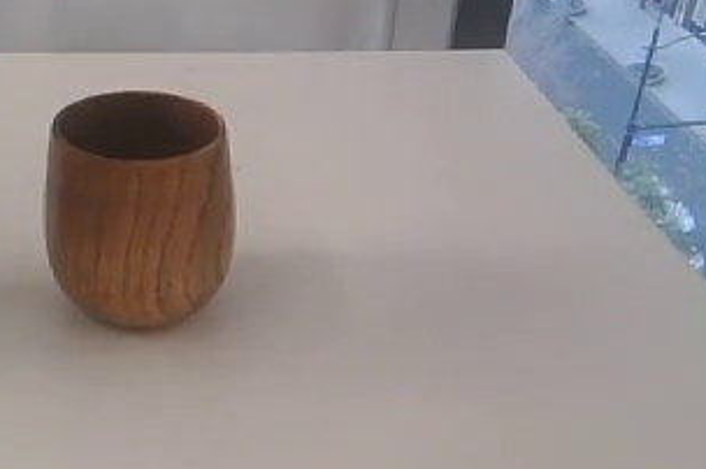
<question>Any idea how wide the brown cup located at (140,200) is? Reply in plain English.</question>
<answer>Just about 72 millimetres.</answer>
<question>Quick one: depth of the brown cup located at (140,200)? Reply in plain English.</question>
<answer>408 millimetres, roughly.</answer>
